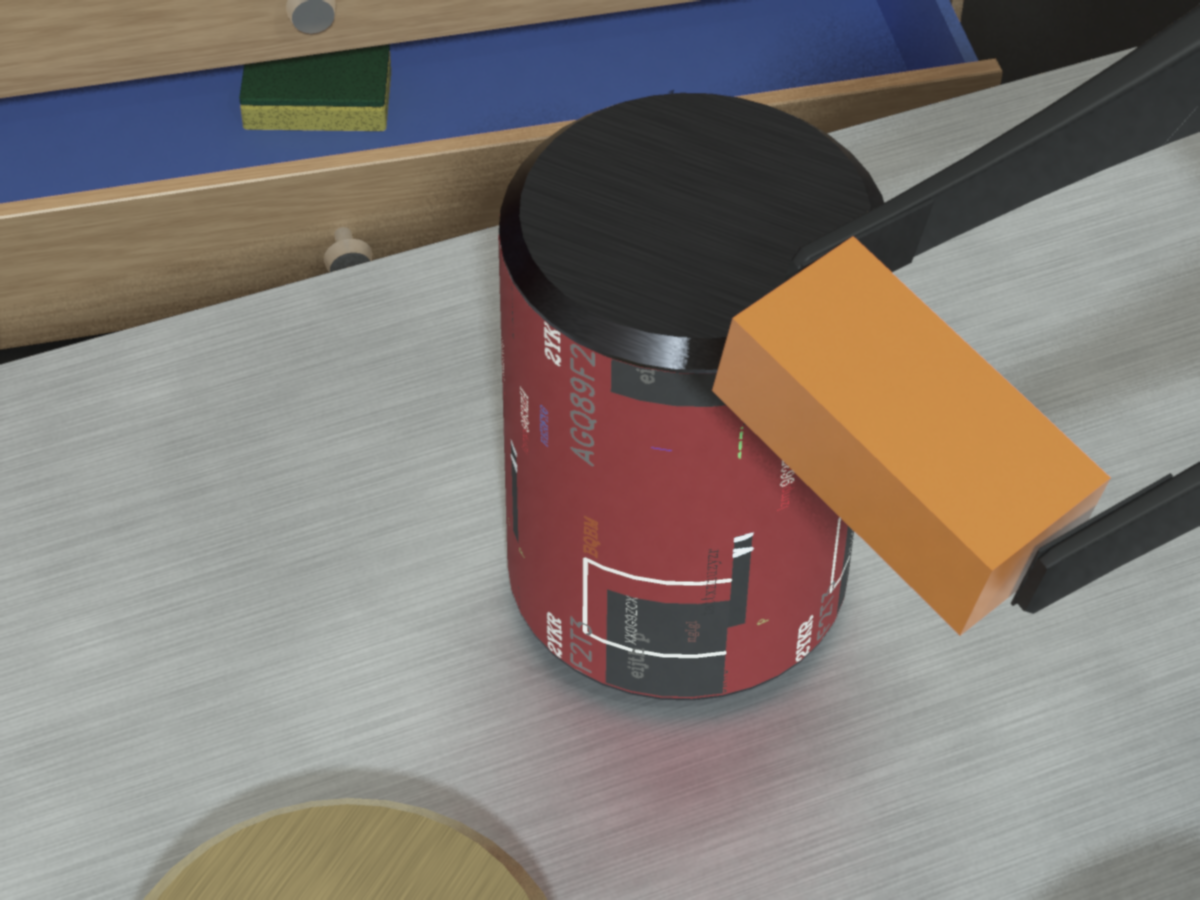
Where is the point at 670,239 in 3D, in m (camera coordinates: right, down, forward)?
(0.013, -0.039, 0.493)

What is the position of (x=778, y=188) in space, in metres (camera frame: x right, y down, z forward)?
(0.034, -0.049, 0.502)

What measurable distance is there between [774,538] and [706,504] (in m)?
0.021

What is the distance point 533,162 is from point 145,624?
0.462ft

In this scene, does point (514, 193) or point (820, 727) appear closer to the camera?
point (514, 193)

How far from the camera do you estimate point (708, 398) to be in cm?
48.2

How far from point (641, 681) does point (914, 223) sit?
6.53 inches

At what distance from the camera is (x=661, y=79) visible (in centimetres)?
168.2

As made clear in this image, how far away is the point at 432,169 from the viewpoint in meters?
1.496

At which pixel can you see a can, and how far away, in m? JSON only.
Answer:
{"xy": [629, 411], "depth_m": 0.488}

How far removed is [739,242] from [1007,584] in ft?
0.408

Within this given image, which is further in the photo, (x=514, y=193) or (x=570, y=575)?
(x=570, y=575)

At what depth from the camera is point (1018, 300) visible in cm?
63.6

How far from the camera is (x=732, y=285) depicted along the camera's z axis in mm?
485

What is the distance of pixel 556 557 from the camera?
21.05 inches

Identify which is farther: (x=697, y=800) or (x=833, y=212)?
(x=697, y=800)

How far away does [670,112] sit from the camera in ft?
1.691

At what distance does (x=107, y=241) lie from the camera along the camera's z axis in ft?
4.863
